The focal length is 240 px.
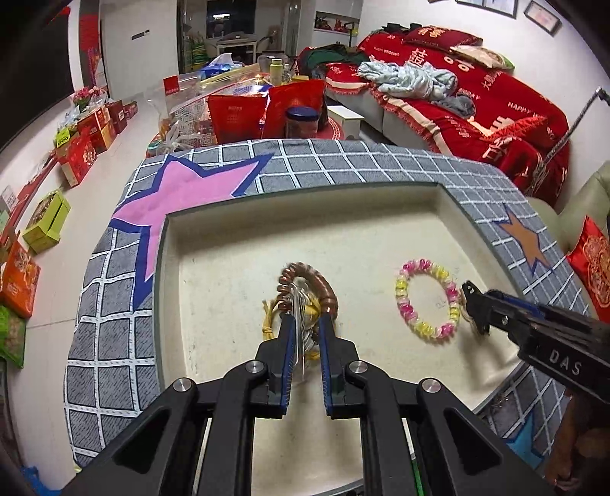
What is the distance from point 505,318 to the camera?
0.353 feet

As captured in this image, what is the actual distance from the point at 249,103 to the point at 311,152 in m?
0.333

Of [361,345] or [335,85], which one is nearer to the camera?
[361,345]

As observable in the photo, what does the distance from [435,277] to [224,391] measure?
19.1 cm

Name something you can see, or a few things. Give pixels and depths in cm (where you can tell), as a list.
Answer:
- yellow coil (269, 324): 15.4 cm
- grey checked cloth (114, 343): 12.9 cm
- pink star (179, 195): 23.1 cm
- copper coil tie (324, 284)
- blue-lidded jar (302, 121): 54.9 cm
- red-covered sofa (477, 99): 98.2 cm

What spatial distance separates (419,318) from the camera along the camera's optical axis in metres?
0.163

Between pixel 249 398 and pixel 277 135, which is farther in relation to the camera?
pixel 277 135

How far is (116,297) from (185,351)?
0.088m

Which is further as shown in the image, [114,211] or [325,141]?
[325,141]

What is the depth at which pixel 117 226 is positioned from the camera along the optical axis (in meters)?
0.193

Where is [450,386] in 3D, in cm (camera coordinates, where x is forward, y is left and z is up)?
(13.5, -10.7, -9.4)

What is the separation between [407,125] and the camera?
1065mm

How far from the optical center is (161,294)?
13.3 centimetres

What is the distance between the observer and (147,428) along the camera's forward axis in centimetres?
4.3

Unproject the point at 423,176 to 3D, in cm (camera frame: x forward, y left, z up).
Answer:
(31.0, -17.5, 12.9)

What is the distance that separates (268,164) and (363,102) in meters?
1.546

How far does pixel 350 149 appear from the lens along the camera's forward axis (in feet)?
1.044

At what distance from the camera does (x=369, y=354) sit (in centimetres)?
14.8
